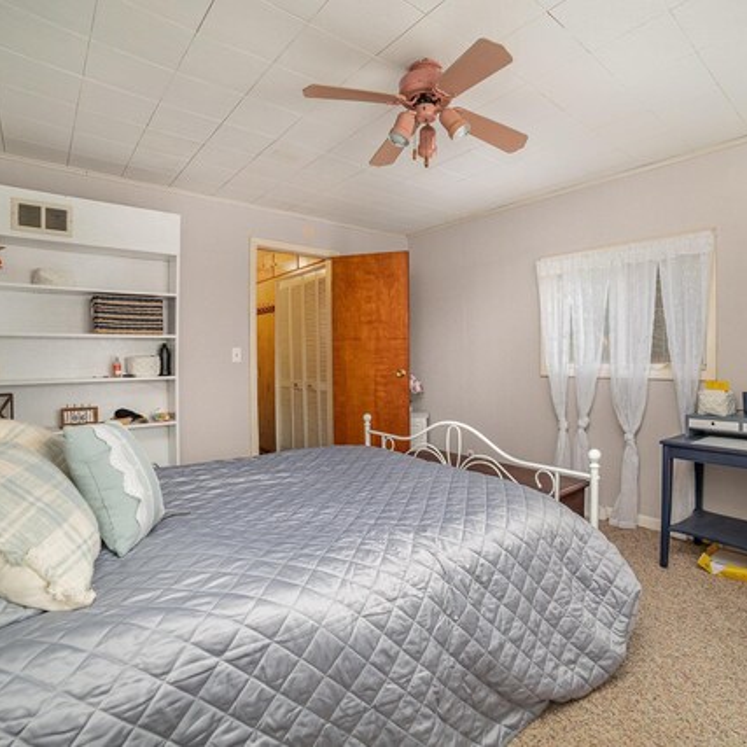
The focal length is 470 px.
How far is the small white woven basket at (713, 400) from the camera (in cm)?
277.5
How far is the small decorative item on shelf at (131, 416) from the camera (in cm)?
329.5
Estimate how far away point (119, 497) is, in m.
1.29
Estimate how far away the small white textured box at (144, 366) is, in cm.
329.8
